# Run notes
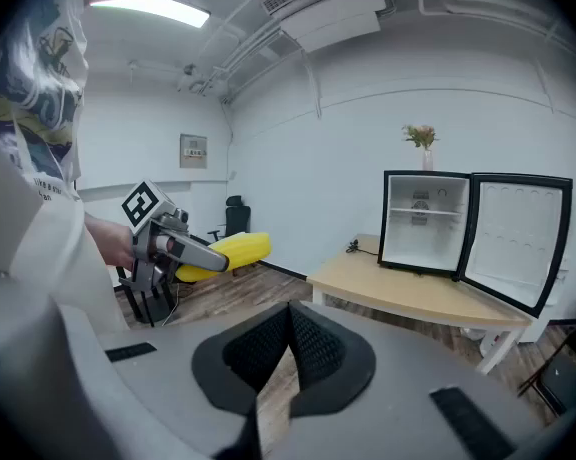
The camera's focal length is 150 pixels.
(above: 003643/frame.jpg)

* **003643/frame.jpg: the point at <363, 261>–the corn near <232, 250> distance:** 79 cm
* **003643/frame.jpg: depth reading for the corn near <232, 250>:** 20 cm
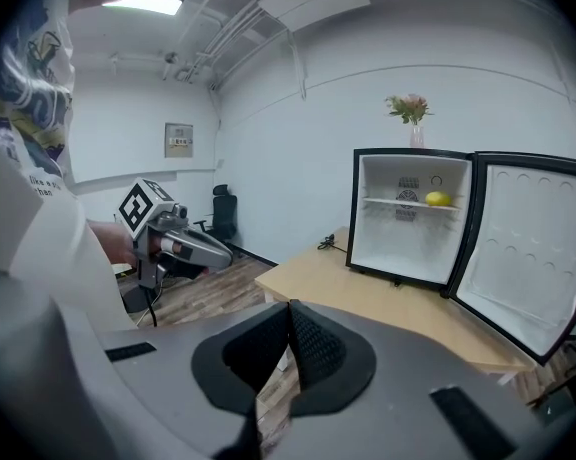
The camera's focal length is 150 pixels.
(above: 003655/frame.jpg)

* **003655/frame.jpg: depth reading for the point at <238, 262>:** 222 cm
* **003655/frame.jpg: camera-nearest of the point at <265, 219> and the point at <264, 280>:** the point at <264, 280>
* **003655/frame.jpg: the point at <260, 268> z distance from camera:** 207 cm
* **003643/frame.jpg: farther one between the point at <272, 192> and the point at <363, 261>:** the point at <272, 192>
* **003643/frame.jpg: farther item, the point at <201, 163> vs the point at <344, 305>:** the point at <201, 163>
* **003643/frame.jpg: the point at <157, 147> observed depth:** 160 cm
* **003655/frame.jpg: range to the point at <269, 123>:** 155 cm
